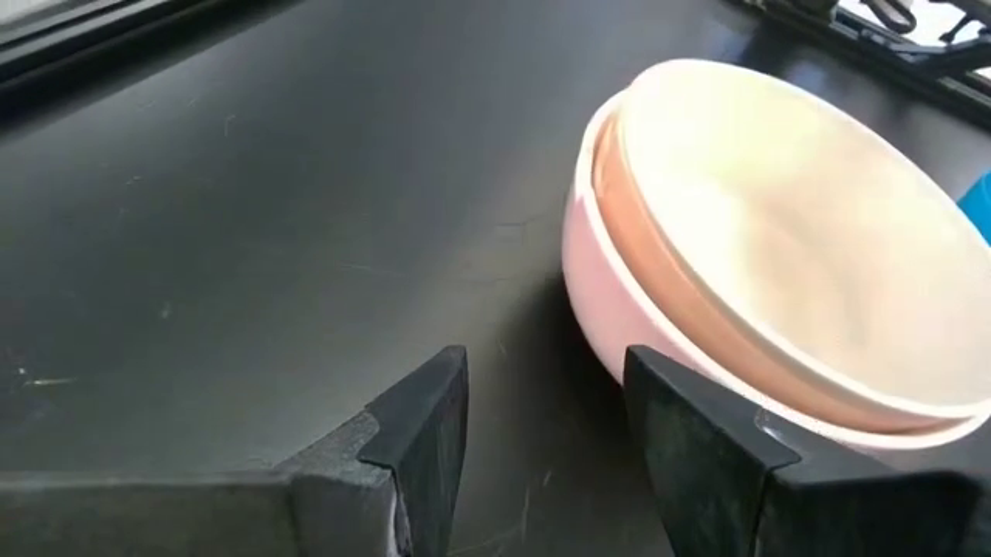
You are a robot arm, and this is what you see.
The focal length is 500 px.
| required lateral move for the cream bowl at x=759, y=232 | right |
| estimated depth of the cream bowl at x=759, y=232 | 255 millimeters |
